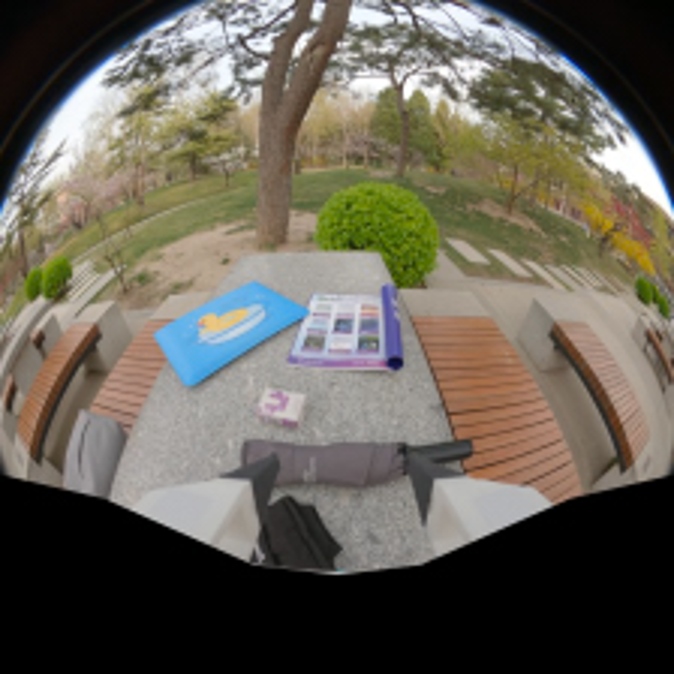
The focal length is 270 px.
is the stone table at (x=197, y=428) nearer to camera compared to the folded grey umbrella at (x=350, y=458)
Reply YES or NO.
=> NO
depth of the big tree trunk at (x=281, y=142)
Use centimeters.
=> 207.9 cm
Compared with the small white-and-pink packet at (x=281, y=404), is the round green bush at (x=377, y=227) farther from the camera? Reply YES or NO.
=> YES
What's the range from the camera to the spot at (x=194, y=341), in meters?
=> 0.527 m
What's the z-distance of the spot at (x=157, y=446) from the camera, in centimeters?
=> 34.6 cm
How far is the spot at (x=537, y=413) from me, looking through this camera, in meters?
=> 0.779 m
